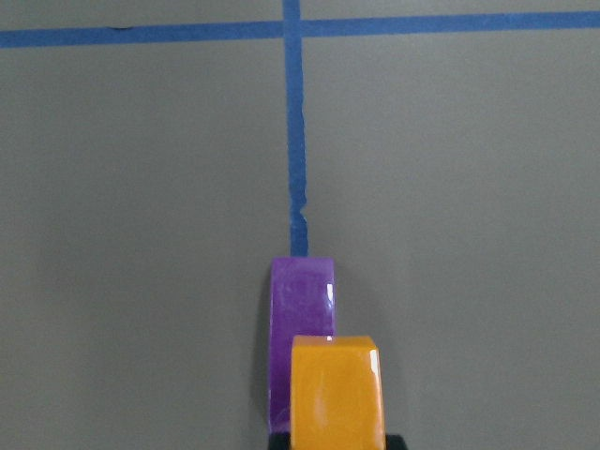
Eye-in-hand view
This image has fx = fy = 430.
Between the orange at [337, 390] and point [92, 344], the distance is 5.9 inches.
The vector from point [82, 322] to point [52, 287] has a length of 1.0 inches.
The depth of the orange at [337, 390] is 6.0 inches.
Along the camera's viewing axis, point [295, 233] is 9.3 inches out.
